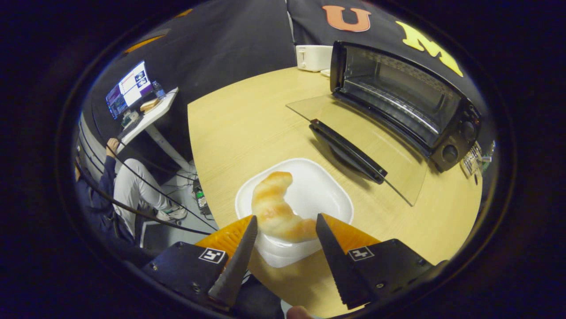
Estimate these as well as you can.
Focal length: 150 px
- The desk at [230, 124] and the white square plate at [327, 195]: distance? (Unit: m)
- About 0.289 m.
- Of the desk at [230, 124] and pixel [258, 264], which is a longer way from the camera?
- The desk at [230, 124] is more distant.
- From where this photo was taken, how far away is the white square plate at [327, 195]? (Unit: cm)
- 18.7 cm.
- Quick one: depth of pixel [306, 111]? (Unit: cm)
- 31.8 cm or so.
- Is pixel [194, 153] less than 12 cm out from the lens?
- Nope
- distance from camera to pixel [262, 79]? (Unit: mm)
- Roughly 502 mm.
